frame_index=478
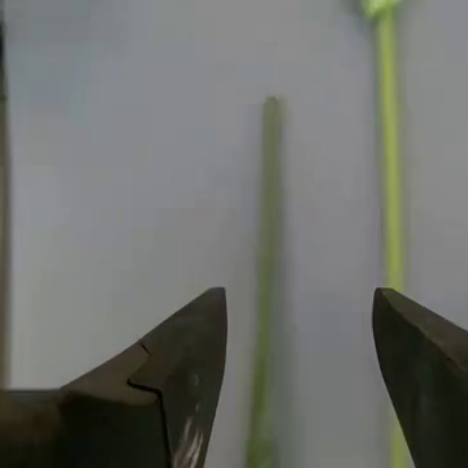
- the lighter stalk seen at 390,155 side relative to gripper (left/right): Right
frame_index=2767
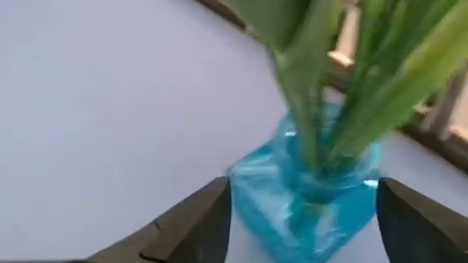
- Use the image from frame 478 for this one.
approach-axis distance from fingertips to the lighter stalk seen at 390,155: 41 mm
